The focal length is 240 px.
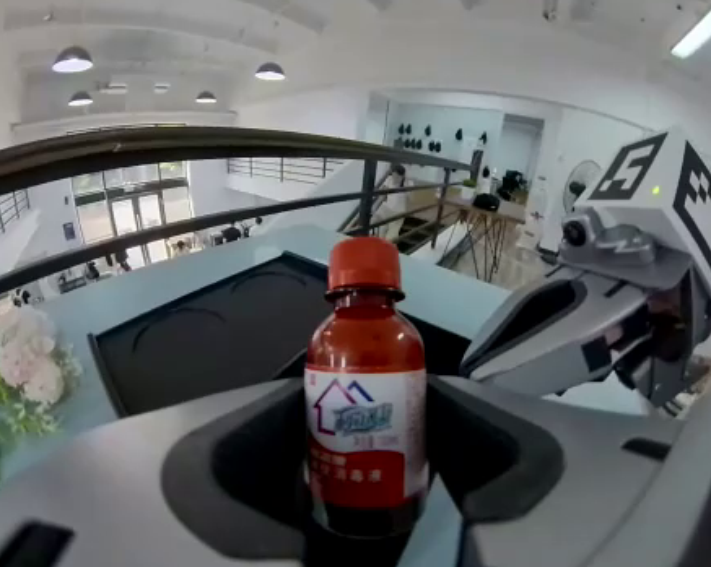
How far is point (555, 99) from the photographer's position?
2558 mm

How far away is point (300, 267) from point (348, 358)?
0.797 ft

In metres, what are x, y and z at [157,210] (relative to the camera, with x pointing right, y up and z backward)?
(-3.618, 1.274, -3.668)

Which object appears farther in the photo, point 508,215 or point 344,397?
point 508,215

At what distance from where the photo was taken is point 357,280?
0.086 meters

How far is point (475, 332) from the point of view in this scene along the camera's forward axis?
33.7 cm

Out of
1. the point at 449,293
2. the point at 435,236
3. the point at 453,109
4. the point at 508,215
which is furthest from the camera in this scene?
the point at 453,109

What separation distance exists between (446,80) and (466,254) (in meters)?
3.001

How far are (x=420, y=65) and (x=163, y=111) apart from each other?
16.200 feet

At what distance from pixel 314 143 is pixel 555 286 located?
79.1 centimetres

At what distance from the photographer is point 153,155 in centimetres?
37.5

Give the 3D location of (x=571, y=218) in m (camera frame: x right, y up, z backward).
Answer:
(0.139, 0.040, -0.124)

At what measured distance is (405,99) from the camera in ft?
16.397

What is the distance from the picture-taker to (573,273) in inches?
5.11

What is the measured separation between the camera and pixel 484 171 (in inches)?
203.01

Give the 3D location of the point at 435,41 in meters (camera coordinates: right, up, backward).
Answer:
(1.299, 3.954, -2.849)

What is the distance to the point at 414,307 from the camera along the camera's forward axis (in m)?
0.380

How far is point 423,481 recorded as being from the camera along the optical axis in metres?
0.075

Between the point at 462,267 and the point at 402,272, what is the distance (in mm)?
2436

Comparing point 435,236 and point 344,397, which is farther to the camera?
point 435,236

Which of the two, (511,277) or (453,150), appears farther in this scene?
(453,150)

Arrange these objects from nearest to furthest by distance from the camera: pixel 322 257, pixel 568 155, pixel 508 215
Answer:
pixel 322 257 < pixel 508 215 < pixel 568 155

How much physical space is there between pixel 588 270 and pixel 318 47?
5772mm
